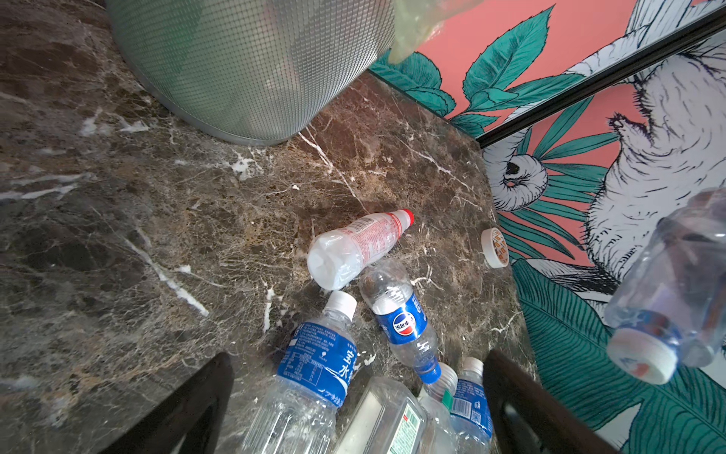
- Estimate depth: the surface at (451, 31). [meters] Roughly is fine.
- 0.49 meters
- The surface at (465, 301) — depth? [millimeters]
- 502 millimeters
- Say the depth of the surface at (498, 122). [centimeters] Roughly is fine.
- 78 centimeters
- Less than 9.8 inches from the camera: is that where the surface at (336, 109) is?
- no
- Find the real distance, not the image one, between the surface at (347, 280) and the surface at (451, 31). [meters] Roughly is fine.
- 0.50 meters
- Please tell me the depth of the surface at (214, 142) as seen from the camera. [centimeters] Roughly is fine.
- 27 centimeters
